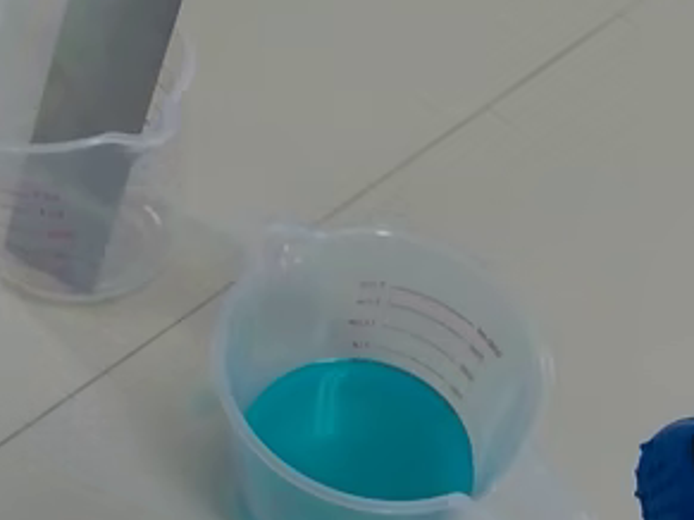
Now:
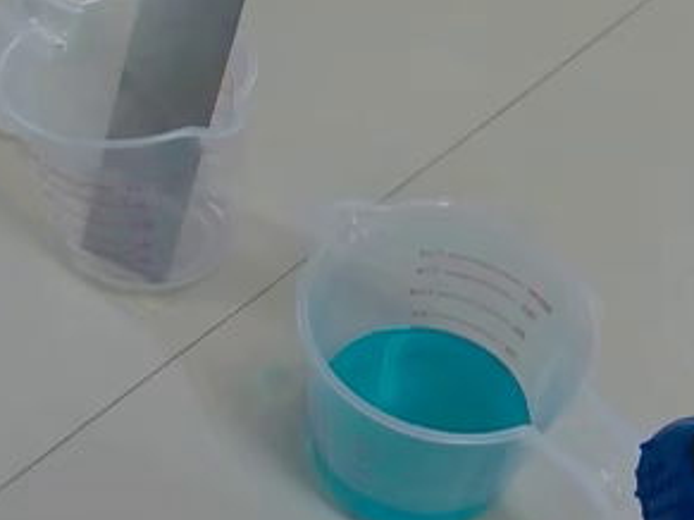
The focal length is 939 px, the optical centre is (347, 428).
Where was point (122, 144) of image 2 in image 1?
[43, 149]
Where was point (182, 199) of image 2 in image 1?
[107, 209]
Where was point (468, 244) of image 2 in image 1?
[414, 278]
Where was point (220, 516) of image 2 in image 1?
out of view
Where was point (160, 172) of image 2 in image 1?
[86, 179]
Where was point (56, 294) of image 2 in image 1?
out of view
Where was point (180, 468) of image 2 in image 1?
[94, 503]
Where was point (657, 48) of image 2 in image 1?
[640, 58]
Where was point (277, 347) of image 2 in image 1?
[211, 370]
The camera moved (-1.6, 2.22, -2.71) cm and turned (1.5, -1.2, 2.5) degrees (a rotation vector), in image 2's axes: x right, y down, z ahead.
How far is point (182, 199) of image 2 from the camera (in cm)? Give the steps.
Same point in image 1: (107, 209)
Lens distortion: small
Without the rotation = (107, 209) rotated by (-1.5, 1.2, -2.5) degrees = (120, 246)
Shift in x = 120 − 182 = -62 px
Pixels from centre = 120 − 347 = -227 px
Depth = (focal length × move right − pixels from centre × move ahead) / shift = (939 × (-1.6) − (-227) × (-2.71)) / (-62) = (-1502.4 − 615.17) / (-62) = -2117.57 / (-62) = 34.2 cm
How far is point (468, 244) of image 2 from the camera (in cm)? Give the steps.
Same point in image 1: (414, 278)
Lens distortion: small
Without the rotation = (414, 278) rotated by (-1.5, 1.2, -2.5) degrees = (427, 300)
Shift in y = 300 − 244 = 56 px
Pixels from centre = 300 − 428 = -128 px
Depth = (focal length × move down − pixels from centre × move ahead) / shift = (939 × 2.22 − (-128) × (-2.71)) / 56 = (2084.58 − 346.88) / 56 = 1737.7 / 56 = 31.0 cm
